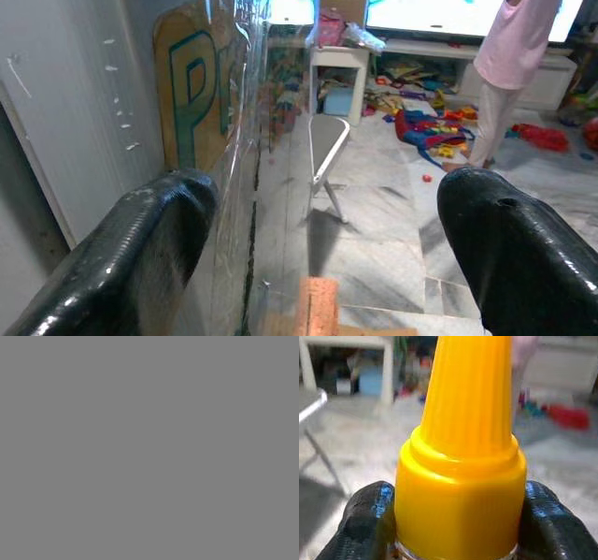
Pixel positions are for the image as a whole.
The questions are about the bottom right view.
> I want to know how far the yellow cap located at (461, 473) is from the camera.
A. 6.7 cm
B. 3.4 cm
A
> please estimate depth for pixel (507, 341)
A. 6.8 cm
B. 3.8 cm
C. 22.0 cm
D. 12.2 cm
A
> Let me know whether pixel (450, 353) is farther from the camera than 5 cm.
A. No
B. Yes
B
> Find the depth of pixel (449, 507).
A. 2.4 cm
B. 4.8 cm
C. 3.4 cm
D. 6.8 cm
D
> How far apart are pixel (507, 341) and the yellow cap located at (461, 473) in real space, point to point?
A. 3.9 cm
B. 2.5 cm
B
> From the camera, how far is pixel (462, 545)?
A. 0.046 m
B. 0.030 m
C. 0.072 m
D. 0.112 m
C
